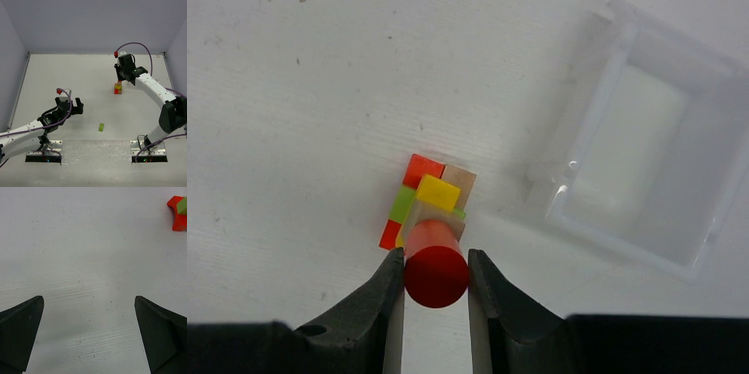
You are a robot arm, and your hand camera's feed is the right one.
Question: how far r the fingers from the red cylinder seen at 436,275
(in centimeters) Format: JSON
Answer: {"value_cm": 1.6}

